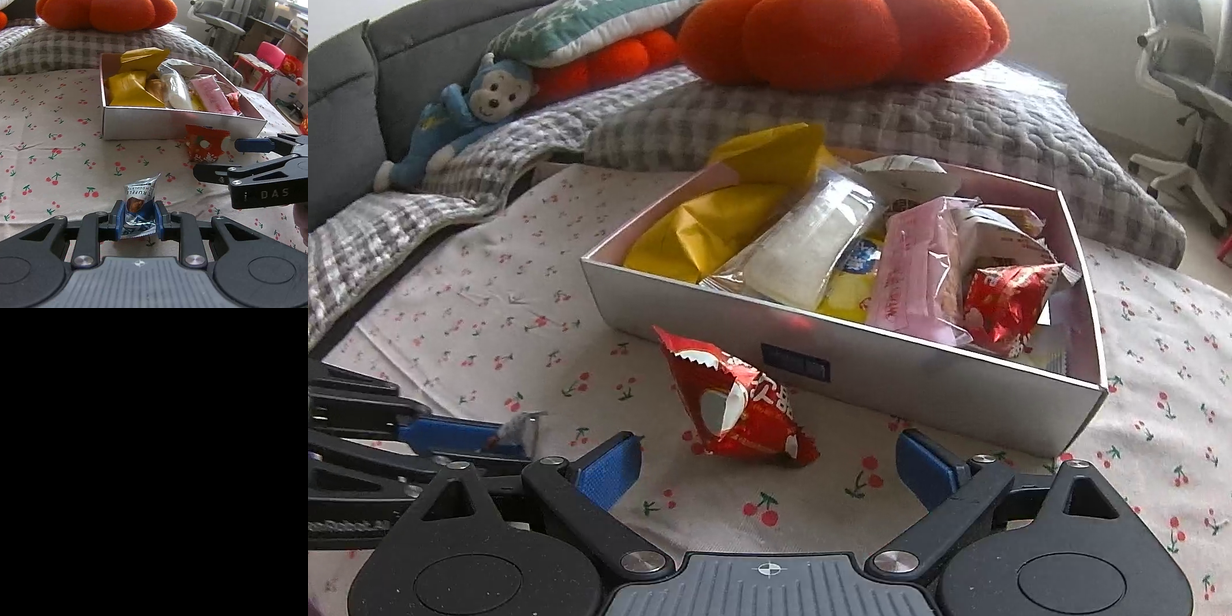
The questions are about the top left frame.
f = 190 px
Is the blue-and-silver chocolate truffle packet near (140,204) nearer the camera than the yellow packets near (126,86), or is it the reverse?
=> blue-and-silver chocolate truffle packet
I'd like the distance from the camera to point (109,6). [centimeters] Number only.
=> 28.0
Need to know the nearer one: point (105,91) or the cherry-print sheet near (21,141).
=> cherry-print sheet near (21,141)
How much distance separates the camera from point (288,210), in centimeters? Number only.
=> 20.7
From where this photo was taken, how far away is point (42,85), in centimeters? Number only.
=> 28.4
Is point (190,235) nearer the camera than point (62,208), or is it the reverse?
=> point (190,235)
